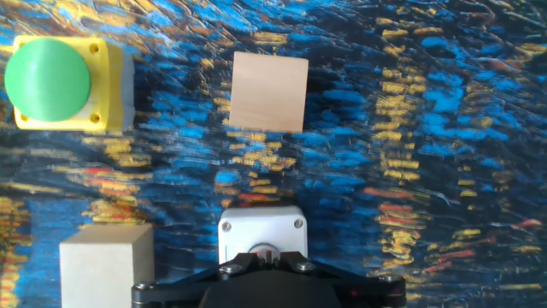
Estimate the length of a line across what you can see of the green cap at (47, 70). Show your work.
Actual size ≈ 5.8 cm
Opposite edges: (47, 38), (47, 121)
Size in pixels = 121 − 38 = 83 px
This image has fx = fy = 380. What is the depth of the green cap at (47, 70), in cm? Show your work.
Depth = focal length × actual size ÷ size in pixels = 380 × 5.8 ÷ 83 = 26.6 cm
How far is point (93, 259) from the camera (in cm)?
31.2
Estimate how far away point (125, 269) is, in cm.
31.3
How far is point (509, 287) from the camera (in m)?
0.39
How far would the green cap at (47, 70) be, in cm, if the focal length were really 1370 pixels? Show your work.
Depth = focal length × actual size ÷ size in pixels = 1370 × 5.8 ÷ 83 = 95.7 cm
